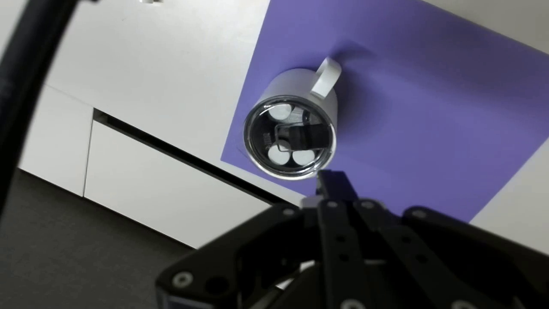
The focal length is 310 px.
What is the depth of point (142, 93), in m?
0.40
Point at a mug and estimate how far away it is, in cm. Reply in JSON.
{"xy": [292, 116], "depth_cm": 28.7}
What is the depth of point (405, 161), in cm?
37.9
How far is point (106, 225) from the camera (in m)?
0.51
